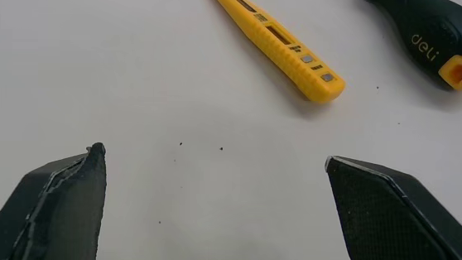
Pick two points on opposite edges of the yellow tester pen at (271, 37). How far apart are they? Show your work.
Physical span ≈ 1.8 cm
Edge pixels: (261, 50), (282, 26)
Span in pixels = √((282 − 261)² + (50 − 26)²) = 32 px
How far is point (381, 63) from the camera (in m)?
0.183
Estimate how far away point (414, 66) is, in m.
0.180
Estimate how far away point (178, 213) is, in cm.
14.2
